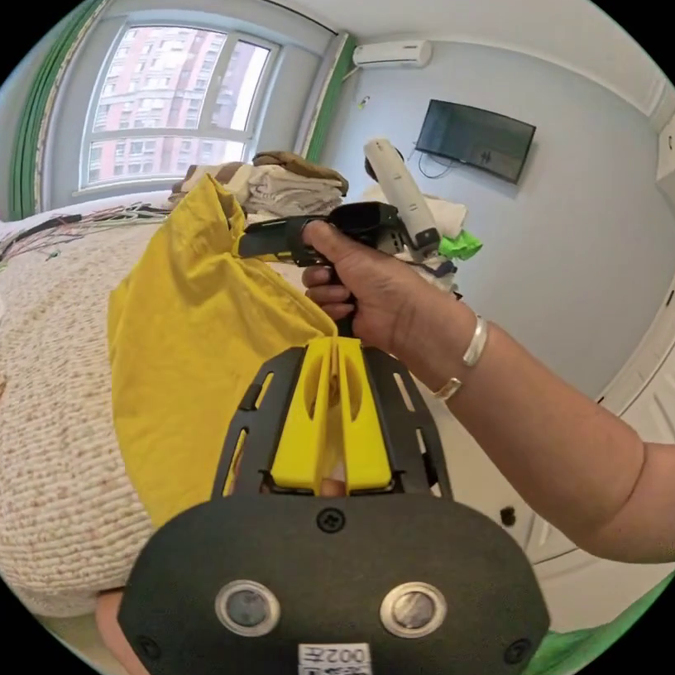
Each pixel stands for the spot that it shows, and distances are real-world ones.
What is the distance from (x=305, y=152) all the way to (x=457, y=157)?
1.673 m

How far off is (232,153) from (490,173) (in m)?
2.683

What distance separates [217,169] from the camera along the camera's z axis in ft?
2.624

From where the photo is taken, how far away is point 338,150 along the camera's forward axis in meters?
2.258

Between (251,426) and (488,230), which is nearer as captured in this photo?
(251,426)

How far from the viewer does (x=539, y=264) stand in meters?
1.425

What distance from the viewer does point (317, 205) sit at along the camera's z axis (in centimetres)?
89.4

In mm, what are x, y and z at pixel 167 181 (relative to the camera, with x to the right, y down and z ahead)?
(-1703, -1553, 1648)

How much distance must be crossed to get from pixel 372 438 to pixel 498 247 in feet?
7.300

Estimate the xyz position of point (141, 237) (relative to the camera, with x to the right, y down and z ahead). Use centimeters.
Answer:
(-65.7, -33.2, 57.2)

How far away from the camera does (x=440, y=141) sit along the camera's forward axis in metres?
1.511

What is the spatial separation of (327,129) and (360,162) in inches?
26.94

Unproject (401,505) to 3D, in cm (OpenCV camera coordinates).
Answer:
(1.6, 4.1, 4.8)

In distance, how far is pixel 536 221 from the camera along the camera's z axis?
4.336 ft

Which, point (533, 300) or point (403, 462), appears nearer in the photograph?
point (403, 462)

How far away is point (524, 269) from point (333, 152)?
2.445 meters

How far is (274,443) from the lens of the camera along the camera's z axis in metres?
0.069

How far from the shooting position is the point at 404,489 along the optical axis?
2.22 inches

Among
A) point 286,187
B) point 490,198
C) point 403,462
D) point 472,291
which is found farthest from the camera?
point 472,291

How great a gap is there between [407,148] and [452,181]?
0.589 meters

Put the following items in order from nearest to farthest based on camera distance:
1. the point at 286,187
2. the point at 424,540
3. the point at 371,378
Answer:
the point at 424,540
the point at 371,378
the point at 286,187

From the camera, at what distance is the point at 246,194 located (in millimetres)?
838
